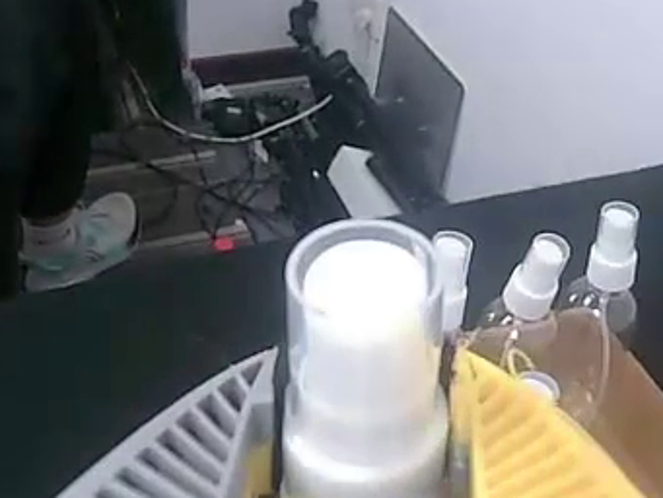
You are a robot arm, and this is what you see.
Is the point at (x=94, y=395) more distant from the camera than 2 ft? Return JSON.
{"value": false}
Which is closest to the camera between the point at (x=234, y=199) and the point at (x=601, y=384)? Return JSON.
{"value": "point at (x=601, y=384)"}
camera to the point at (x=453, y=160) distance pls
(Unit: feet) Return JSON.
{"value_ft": 4.8}
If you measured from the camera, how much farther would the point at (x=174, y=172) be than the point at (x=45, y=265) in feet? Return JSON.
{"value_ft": 1.1}
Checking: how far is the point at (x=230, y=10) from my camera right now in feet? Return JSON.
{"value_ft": 6.4}
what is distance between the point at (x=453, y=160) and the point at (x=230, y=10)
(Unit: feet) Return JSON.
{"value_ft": 2.5}
